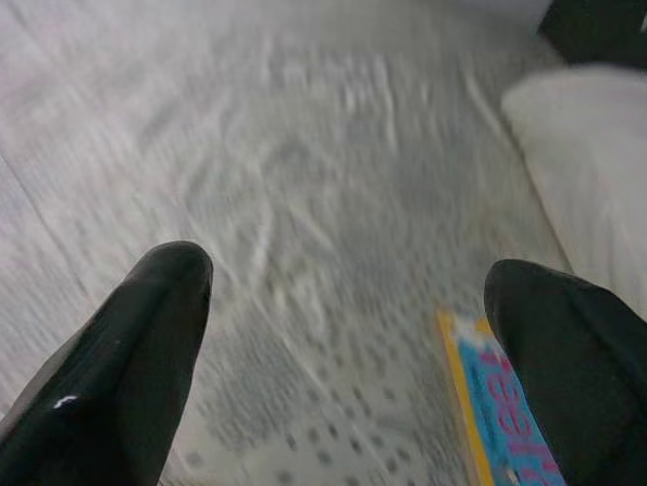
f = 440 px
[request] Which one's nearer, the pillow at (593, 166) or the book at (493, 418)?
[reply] It's the book.
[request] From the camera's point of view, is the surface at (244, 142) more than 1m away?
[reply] nope
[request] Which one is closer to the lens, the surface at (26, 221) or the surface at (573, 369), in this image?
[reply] It looks like the surface at (573, 369) is nearer.
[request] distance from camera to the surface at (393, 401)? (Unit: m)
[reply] It's roughly 0.319m from the lens.
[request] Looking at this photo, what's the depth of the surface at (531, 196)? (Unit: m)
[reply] Around 0.614m.
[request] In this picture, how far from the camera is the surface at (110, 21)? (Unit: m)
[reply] Somewhere near 0.615m.
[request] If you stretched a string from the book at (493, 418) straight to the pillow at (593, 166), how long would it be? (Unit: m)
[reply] Straight line: 0.336m.
